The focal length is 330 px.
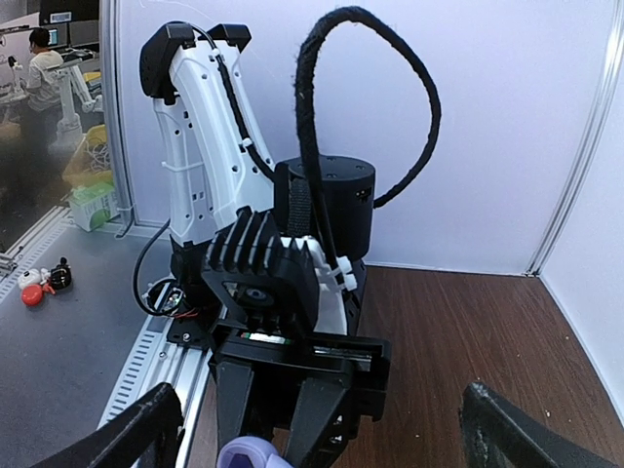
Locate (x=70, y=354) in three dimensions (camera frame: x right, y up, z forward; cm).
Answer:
(-38.0, -18.9, 38.8)

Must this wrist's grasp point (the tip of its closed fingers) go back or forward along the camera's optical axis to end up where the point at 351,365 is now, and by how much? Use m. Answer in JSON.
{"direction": "forward", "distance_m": 0.059}

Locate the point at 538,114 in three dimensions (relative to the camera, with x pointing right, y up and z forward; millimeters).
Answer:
(454, 240, 543)

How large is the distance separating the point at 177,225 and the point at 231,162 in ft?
0.626

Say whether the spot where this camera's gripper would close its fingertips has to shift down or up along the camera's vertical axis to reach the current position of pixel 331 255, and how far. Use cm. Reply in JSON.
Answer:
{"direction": "up", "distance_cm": 4.5}

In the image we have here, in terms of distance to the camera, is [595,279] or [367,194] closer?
[367,194]

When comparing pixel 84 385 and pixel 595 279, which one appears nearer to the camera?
pixel 84 385

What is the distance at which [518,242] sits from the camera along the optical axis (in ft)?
2.334

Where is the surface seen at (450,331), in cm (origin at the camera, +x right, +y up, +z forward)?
(23.7, -17.5, 53.5)

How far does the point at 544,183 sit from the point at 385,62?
0.454 m

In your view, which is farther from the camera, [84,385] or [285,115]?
[285,115]

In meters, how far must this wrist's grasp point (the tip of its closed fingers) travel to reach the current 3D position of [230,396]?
0.065

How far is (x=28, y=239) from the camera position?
1.922ft

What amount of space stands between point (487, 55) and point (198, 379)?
0.716 m

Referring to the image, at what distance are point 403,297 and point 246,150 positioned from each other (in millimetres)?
436

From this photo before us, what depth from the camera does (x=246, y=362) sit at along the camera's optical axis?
15.2 cm

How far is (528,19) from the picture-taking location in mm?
439

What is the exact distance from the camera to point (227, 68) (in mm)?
274

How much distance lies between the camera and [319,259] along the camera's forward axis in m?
0.130

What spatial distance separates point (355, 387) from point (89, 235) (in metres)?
0.730

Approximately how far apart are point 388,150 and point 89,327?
61.7 centimetres

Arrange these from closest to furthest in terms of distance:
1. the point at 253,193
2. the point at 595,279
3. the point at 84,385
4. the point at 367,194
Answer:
the point at 367,194 < the point at 253,193 < the point at 84,385 < the point at 595,279

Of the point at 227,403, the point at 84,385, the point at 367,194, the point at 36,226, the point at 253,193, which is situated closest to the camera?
the point at 227,403

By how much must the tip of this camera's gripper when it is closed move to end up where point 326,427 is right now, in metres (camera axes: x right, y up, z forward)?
(0.002, -0.029, 0.033)

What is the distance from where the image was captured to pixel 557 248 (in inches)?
26.46

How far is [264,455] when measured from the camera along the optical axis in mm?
101

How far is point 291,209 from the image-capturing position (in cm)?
20.6
